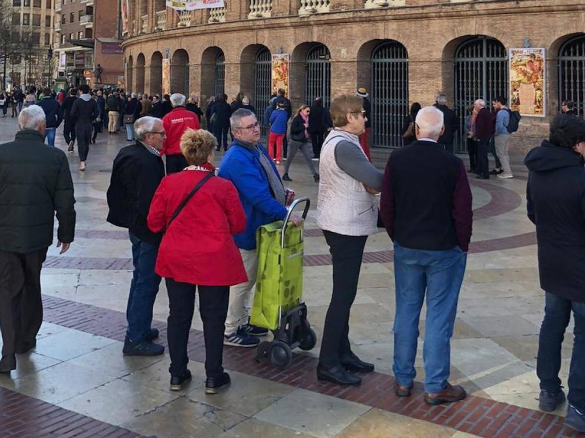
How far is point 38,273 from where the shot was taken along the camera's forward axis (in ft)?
19.5

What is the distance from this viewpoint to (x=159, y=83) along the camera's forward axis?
3707cm

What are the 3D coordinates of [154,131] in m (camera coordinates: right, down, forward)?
(-1.12, -0.71, 6.01)

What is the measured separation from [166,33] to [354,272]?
30537mm

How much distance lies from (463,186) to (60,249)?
679 cm

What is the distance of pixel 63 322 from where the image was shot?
6.91 metres

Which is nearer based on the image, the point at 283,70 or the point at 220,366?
the point at 220,366

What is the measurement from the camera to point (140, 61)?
39.1 meters

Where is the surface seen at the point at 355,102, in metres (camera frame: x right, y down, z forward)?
(0.45, -0.84, 5.32)

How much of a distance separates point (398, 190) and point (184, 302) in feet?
5.63

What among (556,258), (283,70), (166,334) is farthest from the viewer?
(283,70)

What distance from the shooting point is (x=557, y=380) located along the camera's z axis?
501 cm

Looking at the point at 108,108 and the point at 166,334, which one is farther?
the point at 108,108

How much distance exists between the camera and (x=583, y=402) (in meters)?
4.69

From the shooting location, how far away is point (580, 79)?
2106 centimetres

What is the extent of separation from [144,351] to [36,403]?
3.60 feet

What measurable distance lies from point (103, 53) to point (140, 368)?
44.0m

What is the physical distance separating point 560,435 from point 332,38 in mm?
22215

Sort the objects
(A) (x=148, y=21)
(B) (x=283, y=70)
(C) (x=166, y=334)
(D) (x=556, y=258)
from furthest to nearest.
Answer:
(A) (x=148, y=21) > (B) (x=283, y=70) > (C) (x=166, y=334) > (D) (x=556, y=258)

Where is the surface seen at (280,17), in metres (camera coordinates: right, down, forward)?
(-0.44, -7.37, 27.15)

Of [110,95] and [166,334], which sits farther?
[110,95]

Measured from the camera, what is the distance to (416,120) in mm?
5015

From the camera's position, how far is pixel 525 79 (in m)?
21.2
